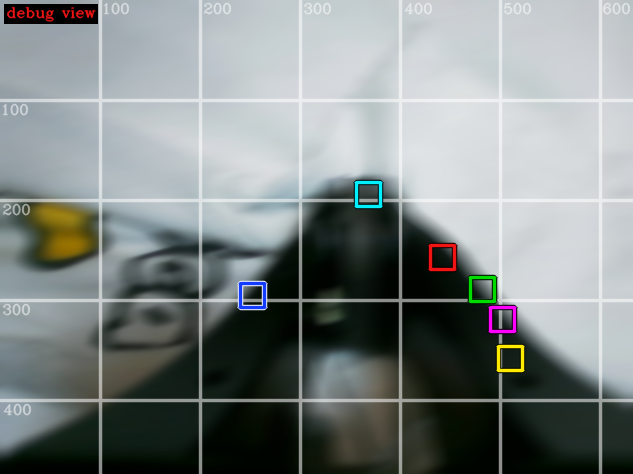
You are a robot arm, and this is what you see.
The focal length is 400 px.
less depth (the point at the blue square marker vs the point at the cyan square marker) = The point at the blue square marker.
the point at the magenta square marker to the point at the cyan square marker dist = 0.05 m.
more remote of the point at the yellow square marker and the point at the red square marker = The point at the red square marker.
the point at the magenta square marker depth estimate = 0.07 m.
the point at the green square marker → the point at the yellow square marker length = 0.02 m.
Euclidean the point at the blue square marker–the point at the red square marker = 0.04 m.
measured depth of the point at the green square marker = 0.07 m.
